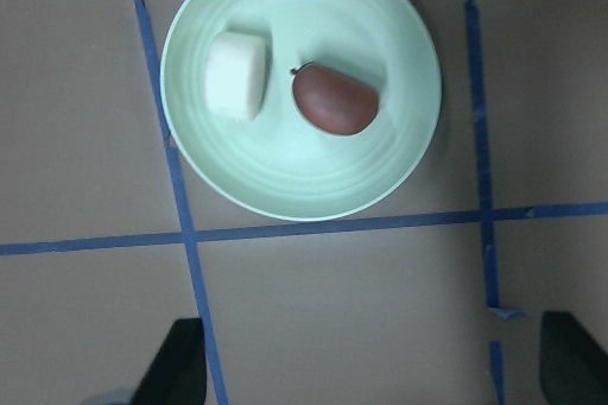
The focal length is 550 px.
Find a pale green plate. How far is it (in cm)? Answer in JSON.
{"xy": [321, 7], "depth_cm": 35.0}
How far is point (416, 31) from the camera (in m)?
0.349
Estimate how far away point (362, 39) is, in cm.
35.5
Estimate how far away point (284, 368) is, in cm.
45.1
